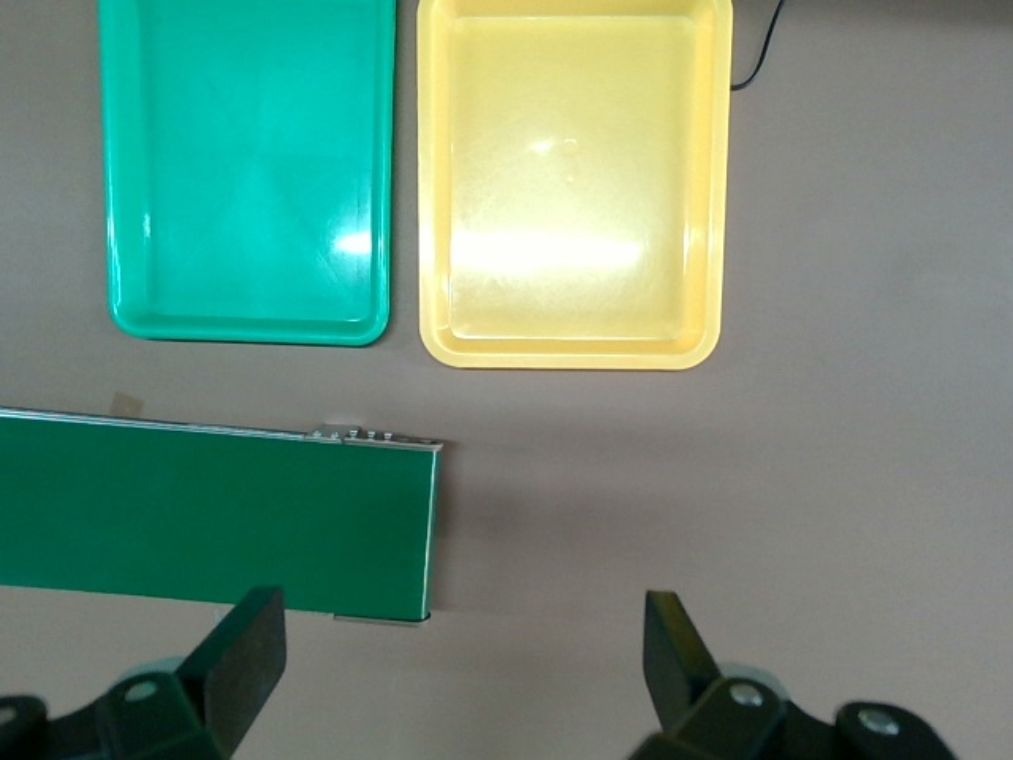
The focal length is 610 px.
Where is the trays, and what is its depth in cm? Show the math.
Pixel: (562, 341)
Opposite edges: (418, 185), (725, 185)
Span in the image = 725 - 418 = 307 px
Physical span ~ 26.8 cm
Depth = focal length * physical span / span in the image = 610 * 26.8 / 307 = 53.3 cm
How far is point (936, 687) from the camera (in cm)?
60.2
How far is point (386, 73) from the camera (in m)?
0.535
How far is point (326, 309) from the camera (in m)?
0.568
